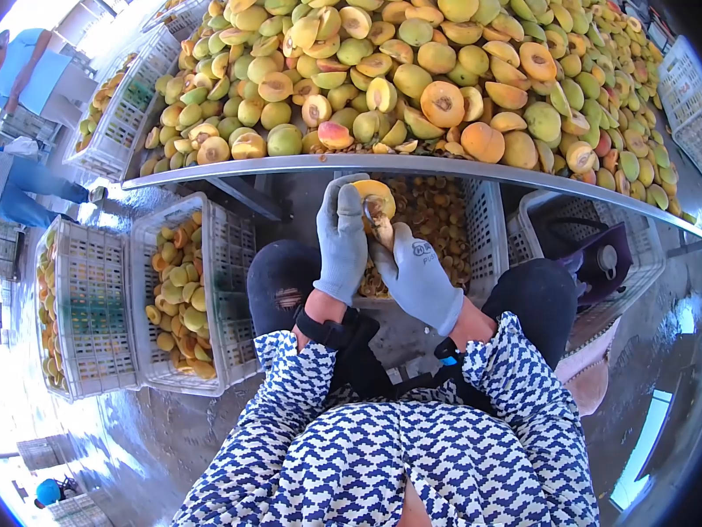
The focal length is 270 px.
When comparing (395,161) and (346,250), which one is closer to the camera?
(346,250)

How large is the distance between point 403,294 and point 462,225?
52.2 cm

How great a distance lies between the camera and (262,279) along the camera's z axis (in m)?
0.349

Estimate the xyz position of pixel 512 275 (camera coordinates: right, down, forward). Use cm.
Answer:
(23.6, 1.7, 34.3)

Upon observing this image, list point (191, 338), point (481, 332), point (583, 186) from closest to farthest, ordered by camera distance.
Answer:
point (481, 332) → point (583, 186) → point (191, 338)

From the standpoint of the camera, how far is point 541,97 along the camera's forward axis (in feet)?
1.040

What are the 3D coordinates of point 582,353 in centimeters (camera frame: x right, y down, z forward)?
(51.1, 19.7, 40.2)

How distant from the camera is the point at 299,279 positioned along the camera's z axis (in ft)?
1.141

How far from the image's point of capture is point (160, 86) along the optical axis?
47.5 centimetres

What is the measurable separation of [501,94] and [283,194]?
69.8cm

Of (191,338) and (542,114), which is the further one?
(191,338)

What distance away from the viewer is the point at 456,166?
13.35 inches

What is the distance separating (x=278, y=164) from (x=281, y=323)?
0.777 ft

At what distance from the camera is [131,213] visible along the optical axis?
965mm

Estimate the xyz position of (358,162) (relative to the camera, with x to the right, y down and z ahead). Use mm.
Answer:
(12, -142, 361)

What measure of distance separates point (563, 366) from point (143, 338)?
1.093 metres

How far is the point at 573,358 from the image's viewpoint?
1.349ft

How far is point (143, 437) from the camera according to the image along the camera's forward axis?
78.4 cm

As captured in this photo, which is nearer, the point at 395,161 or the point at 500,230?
the point at 395,161

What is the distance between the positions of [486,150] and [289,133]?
0.301 meters

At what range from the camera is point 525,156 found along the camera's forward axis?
0.313m

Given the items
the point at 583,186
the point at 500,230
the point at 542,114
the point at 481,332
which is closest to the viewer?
the point at 481,332

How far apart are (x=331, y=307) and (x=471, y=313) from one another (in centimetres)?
15.3
